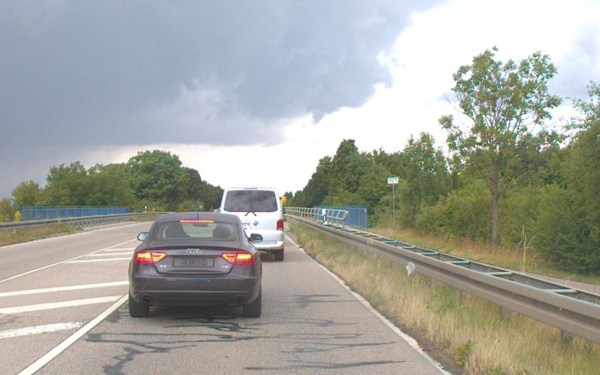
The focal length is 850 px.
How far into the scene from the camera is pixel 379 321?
11356 mm

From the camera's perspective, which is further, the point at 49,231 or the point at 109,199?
the point at 109,199

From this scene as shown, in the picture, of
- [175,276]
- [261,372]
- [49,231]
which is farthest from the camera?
[49,231]

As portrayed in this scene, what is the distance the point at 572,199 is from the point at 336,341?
42.4 feet

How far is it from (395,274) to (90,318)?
6.21 meters

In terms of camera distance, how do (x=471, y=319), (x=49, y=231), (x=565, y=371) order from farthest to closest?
(x=49, y=231), (x=471, y=319), (x=565, y=371)

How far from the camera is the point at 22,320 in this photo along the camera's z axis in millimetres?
11024

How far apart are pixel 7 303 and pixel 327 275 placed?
7519mm

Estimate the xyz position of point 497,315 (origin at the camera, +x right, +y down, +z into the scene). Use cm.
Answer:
(218, 136, 942)

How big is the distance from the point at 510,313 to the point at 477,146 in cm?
1714

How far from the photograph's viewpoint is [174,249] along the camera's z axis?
1082cm

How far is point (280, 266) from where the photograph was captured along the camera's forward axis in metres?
21.2

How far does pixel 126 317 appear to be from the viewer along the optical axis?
449 inches

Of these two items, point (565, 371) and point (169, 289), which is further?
point (169, 289)

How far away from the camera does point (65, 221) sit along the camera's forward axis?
4428 centimetres

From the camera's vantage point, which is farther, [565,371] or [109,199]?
[109,199]

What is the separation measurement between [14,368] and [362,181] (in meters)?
71.6

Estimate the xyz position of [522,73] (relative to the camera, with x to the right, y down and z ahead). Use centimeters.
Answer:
(698, -342, 2695)

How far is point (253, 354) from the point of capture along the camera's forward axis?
28.5ft

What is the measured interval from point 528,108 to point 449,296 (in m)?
16.8

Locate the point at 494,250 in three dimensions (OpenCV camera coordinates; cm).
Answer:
(601, 186, 2633)

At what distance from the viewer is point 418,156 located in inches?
1634

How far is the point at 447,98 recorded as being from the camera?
2860 centimetres
